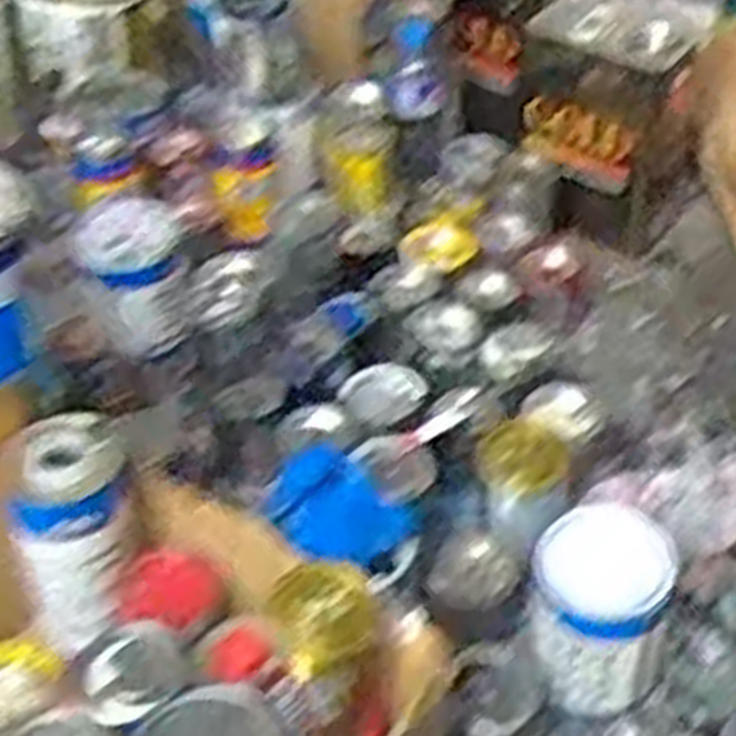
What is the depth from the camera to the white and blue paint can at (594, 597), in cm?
99.6
